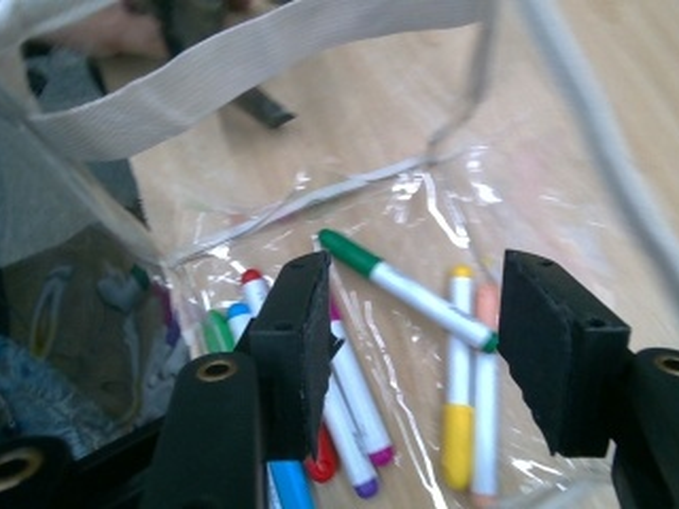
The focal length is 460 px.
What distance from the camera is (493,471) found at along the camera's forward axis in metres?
0.258

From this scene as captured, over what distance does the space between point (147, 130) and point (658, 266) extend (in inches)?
13.09

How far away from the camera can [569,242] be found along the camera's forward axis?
1.044ft

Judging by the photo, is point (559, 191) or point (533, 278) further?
point (559, 191)

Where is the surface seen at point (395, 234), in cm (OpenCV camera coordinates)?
(4.0, -1.4, 32.2)

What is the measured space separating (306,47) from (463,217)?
0.173 meters

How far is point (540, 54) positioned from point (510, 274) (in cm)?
35.4

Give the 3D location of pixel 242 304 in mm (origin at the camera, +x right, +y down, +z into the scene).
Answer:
(-60, 32, 298)

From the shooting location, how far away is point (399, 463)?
0.275 metres

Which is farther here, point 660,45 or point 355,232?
point 660,45

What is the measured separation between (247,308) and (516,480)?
0.196 meters

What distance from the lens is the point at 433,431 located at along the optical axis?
280 millimetres

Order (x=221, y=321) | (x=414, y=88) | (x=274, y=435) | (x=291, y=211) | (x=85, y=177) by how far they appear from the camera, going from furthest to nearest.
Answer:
(x=414, y=88) → (x=291, y=211) → (x=221, y=321) → (x=85, y=177) → (x=274, y=435)

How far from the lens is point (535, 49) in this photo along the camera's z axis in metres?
0.372

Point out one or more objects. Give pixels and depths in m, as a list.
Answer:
- green marker [406,289]: 0.292 m

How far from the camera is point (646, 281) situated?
308 mm

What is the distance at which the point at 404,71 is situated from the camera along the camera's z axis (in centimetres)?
36.7

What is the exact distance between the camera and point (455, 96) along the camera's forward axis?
1.177 ft
